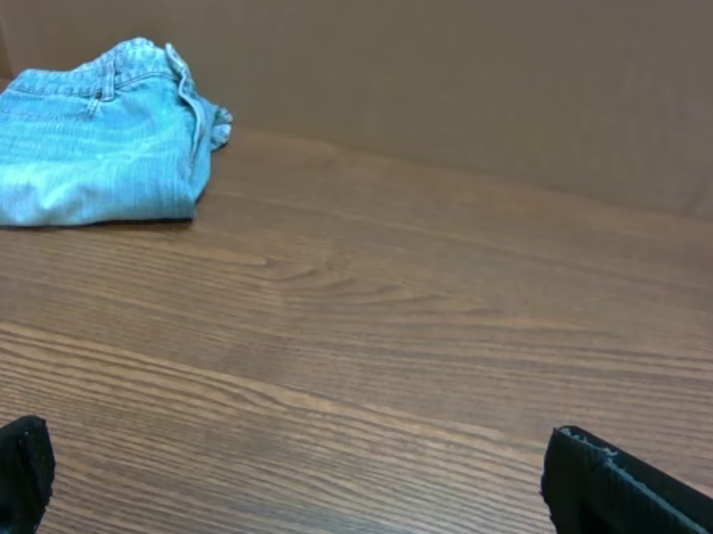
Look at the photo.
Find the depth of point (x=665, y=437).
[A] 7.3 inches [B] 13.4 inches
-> [B] 13.4 inches
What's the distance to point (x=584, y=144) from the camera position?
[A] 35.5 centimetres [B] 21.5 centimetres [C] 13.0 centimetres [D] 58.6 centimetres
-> [D] 58.6 centimetres
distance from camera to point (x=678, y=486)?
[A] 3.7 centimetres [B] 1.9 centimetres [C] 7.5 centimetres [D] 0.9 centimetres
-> [C] 7.5 centimetres
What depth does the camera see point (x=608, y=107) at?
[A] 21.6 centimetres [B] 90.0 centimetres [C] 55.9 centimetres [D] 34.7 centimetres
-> [C] 55.9 centimetres
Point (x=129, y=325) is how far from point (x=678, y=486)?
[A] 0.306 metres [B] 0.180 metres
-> [A] 0.306 metres
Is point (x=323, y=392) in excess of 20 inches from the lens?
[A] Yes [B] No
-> [B] No
